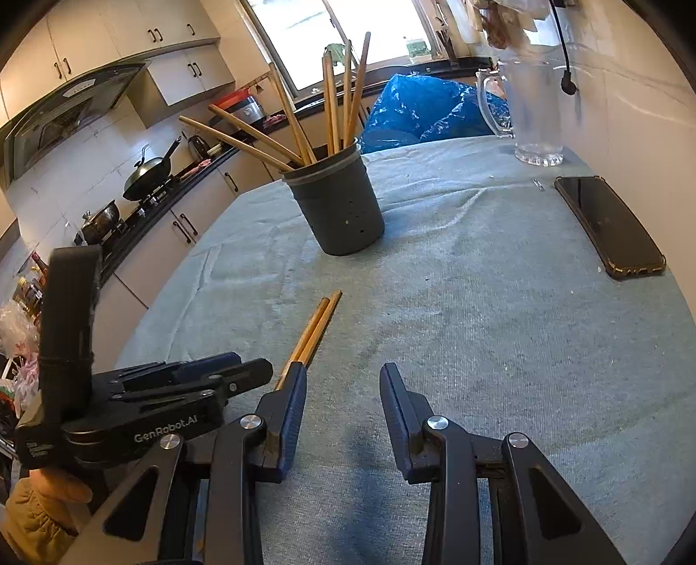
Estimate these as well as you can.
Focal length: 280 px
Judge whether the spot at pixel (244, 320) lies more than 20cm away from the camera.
yes
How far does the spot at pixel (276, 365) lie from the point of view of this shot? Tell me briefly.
Estimated at 21.1cm.
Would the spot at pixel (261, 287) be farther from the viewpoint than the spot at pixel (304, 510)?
yes
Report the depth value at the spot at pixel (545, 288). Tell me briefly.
Close to 16.9cm.
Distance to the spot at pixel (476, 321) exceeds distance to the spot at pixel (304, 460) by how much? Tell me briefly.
I'd say 3.0cm.
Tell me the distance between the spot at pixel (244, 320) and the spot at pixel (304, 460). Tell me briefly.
Best guess: 16.2cm.
